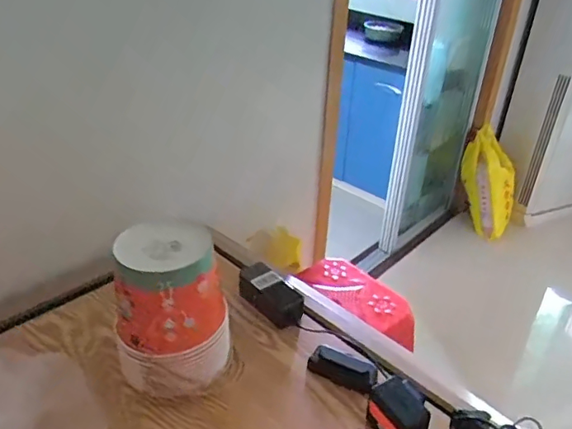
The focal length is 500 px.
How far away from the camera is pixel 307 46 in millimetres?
1390

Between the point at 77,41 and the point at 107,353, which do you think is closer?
the point at 107,353

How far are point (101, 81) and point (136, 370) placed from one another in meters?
0.80

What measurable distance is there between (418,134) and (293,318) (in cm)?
128.2

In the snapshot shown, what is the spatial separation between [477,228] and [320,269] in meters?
1.50

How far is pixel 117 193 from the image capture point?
1377 millimetres

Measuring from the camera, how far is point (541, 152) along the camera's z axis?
2304 mm

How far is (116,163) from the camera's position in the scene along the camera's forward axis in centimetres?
135.3

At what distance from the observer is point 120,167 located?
4.437 ft

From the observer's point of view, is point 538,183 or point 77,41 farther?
point 538,183

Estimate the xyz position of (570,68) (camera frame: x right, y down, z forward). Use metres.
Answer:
(1.123, -0.575, 1.920)

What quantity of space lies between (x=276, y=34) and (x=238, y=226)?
1.782 ft

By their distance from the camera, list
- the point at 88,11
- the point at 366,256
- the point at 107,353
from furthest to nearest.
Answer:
the point at 366,256 > the point at 88,11 > the point at 107,353

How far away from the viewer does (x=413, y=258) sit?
2551mm

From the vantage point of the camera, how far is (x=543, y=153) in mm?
2311

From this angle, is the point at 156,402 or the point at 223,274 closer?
the point at 156,402

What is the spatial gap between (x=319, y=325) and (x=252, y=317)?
0.372 ft

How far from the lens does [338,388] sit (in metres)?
0.75

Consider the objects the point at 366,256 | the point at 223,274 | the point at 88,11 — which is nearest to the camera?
the point at 223,274

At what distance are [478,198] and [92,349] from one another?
1.99 meters

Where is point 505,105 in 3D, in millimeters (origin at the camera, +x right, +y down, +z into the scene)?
(963, -480, 2154)

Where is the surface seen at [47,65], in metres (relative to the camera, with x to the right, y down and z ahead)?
(-0.605, -0.379, 1.330)

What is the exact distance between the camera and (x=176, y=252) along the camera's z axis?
0.68m
